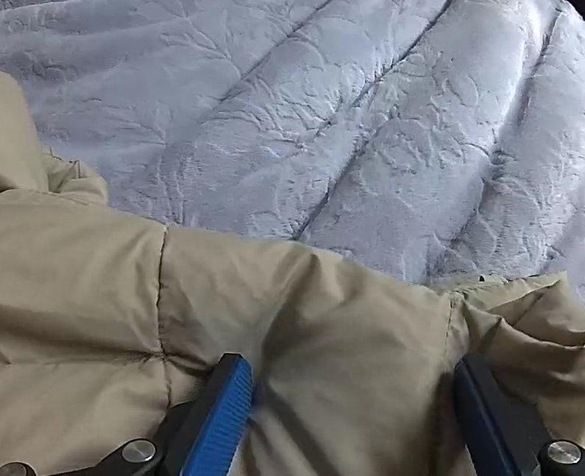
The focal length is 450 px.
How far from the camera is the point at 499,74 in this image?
10.45 inches

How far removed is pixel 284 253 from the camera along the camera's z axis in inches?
5.02

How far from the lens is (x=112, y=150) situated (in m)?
0.267

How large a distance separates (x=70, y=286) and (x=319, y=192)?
147 millimetres

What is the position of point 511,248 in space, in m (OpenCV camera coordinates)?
(0.112, 0.005, 0.216)

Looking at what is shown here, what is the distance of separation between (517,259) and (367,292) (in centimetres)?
13.5

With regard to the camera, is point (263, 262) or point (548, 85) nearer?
point (263, 262)

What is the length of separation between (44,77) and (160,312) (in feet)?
0.940

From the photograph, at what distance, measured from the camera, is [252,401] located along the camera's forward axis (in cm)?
11.6

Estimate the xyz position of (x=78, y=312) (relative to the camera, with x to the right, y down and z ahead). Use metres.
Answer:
(-0.062, 0.021, 0.119)

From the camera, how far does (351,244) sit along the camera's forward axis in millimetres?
220

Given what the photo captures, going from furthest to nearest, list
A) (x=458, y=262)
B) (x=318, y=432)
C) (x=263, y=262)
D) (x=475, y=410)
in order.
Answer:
1. (x=458, y=262)
2. (x=263, y=262)
3. (x=318, y=432)
4. (x=475, y=410)

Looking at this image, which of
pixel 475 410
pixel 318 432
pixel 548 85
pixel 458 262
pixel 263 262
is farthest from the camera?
pixel 548 85

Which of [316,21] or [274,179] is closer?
[274,179]

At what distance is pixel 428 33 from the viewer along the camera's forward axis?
291 millimetres

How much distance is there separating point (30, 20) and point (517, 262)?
450 mm

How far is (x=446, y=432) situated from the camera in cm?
10.1

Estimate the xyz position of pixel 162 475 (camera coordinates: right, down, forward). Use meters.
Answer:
(-0.024, 0.041, 0.069)

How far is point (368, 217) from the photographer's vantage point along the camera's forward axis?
0.742 ft

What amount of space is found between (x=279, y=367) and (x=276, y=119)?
180 mm

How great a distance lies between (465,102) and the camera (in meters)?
0.255

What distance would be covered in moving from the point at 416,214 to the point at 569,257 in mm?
89

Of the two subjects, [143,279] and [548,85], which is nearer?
[143,279]
